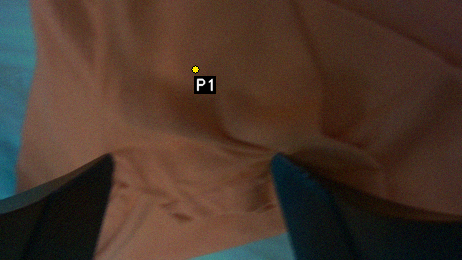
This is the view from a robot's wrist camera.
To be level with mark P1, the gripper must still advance 2.7cm.
